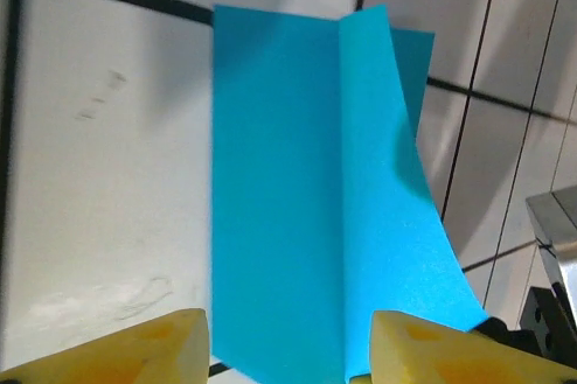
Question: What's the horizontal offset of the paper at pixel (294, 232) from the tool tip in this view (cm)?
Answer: Roughly 0.3 cm right for the paper at pixel (294, 232).

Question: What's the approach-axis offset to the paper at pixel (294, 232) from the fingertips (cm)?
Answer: 5.6 cm from the fingertips.

